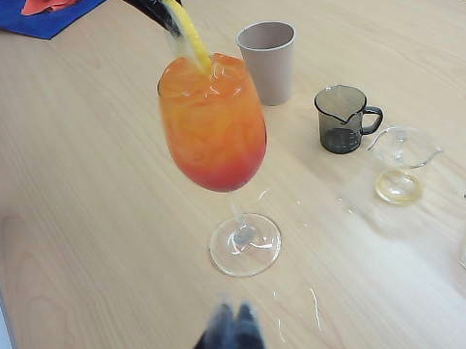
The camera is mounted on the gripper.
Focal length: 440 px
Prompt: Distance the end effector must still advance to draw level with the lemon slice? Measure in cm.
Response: Close to 24.5 cm.

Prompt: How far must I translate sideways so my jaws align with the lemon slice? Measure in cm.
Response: Best guess: 6.5 cm to the left.

